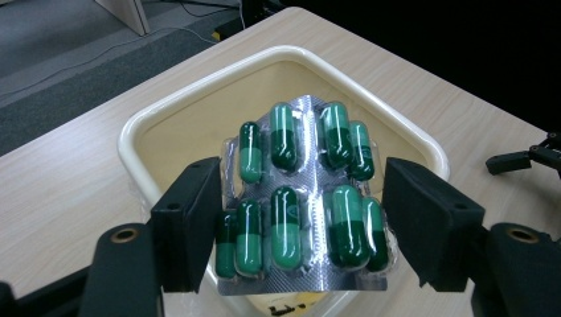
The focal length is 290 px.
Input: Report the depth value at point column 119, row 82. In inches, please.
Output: ~52.3in
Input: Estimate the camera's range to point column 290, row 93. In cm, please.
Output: ~25.2cm
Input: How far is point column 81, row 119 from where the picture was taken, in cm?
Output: ~36.6cm
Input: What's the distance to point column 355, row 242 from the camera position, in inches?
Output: ~3.0in
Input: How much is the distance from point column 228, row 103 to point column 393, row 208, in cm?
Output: ~16.8cm
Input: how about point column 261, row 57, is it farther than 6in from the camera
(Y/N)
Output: Y
